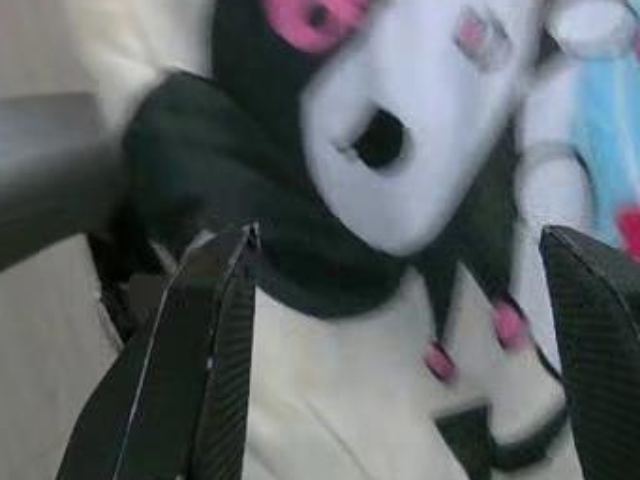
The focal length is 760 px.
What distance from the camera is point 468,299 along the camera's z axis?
219 mm

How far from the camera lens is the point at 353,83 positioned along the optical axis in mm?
242

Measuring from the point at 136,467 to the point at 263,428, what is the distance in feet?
0.587

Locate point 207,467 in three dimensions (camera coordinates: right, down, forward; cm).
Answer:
(-1.1, 2.2, 7.9)

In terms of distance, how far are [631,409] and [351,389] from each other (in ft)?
0.513

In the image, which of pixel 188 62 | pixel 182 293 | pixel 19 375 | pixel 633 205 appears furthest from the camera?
pixel 19 375

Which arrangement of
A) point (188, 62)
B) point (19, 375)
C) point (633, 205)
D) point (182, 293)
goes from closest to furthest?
point (182, 293) → point (633, 205) → point (188, 62) → point (19, 375)

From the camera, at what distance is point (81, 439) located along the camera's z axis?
0.076 meters

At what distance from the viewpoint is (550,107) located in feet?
0.701

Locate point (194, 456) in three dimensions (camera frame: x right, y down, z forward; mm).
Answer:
(-12, 20, 74)

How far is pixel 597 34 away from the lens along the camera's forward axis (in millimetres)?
212

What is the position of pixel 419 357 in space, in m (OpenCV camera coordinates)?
(0.028, 0.034, 0.226)

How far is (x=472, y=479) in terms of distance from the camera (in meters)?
0.208

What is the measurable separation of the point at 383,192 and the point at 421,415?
0.065m

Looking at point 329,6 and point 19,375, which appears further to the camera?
point 19,375

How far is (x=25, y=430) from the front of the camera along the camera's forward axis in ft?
2.836

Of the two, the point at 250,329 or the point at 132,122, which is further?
the point at 132,122

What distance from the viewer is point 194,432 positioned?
0.246 ft

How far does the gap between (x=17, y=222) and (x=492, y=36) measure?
0.754ft

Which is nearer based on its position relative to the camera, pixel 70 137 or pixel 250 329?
pixel 250 329

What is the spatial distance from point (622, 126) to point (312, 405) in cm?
12.2

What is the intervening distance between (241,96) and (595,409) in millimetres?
197

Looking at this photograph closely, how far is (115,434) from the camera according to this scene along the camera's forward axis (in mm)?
75
